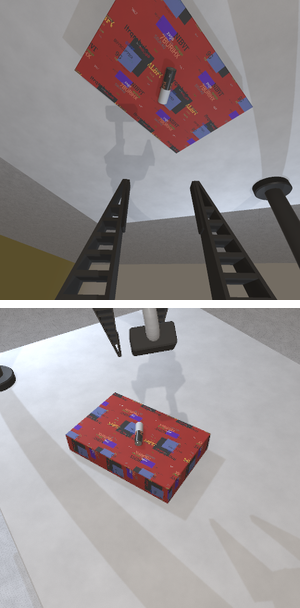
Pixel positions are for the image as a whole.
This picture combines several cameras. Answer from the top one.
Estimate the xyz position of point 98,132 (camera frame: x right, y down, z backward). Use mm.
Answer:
(-118, -40, -375)

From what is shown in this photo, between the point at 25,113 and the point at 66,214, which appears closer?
the point at 25,113

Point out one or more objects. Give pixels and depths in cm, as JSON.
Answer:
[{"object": "box", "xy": [143, 62], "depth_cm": 22.4}, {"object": "battery", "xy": [166, 85], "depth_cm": 22.8}]

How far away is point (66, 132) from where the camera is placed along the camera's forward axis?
383mm

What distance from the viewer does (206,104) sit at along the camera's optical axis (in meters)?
0.26

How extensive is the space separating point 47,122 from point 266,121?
46.3 centimetres

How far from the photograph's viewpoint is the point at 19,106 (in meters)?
0.34

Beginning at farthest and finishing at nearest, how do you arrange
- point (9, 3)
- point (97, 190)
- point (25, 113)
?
point (97, 190) > point (25, 113) > point (9, 3)

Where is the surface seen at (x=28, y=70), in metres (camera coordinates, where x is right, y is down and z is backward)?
(-0.217, -0.142, -0.289)

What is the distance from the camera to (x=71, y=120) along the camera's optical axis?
35.8 centimetres

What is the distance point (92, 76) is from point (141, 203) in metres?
0.46

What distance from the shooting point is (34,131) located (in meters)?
0.39

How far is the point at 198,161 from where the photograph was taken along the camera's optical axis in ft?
1.36

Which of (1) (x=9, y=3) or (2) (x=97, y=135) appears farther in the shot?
(2) (x=97, y=135)

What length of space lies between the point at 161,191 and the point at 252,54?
41.0 centimetres

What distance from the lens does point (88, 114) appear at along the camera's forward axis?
342mm

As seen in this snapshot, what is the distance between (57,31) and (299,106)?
42.6cm

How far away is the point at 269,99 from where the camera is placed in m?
0.29
